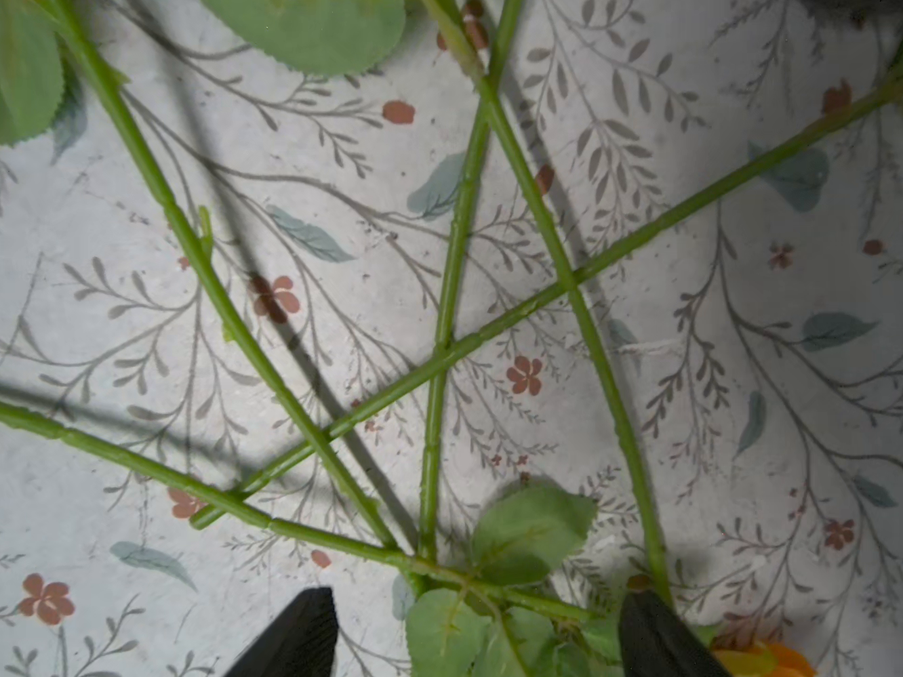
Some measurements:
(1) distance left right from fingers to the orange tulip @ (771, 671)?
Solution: 116 millimetres right.
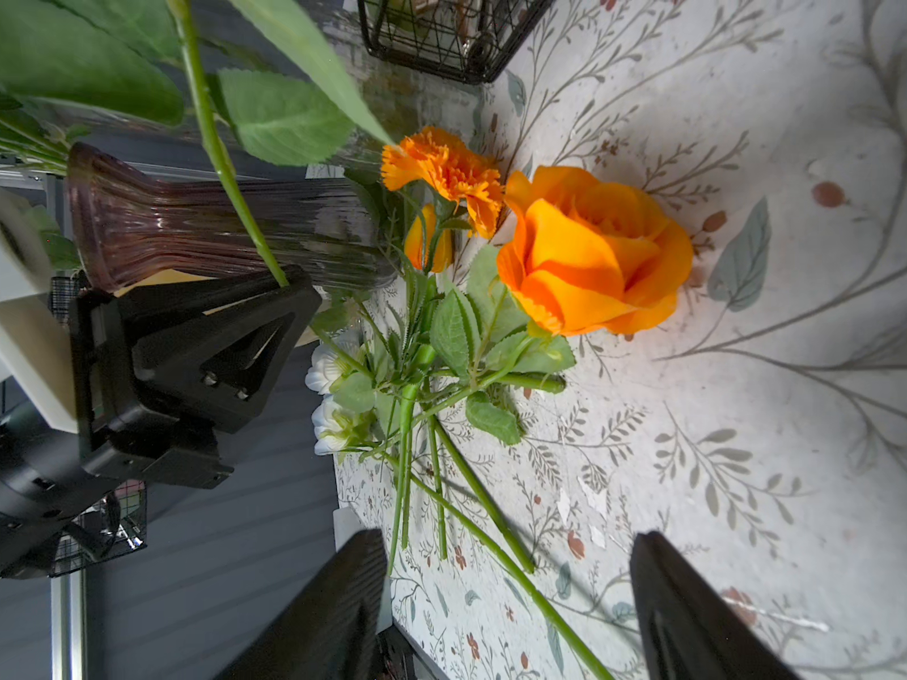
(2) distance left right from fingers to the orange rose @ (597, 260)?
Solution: 26 millimetres right.
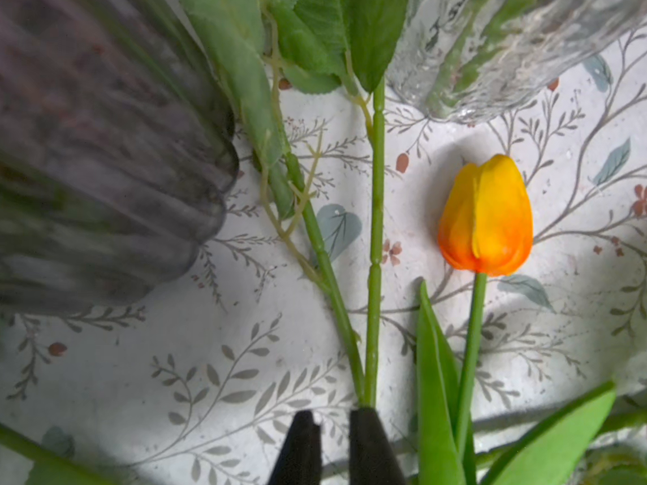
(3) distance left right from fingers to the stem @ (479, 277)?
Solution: 58 millimetres right.
